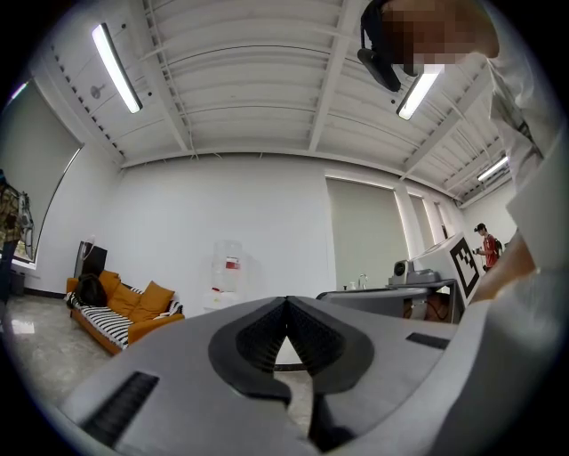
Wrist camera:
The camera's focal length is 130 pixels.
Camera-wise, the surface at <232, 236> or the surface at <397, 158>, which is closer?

the surface at <232, 236>

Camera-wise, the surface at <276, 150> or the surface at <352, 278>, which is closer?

the surface at <352, 278>

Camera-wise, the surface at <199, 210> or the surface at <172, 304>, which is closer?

the surface at <172, 304>

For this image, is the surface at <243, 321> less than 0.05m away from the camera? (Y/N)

N

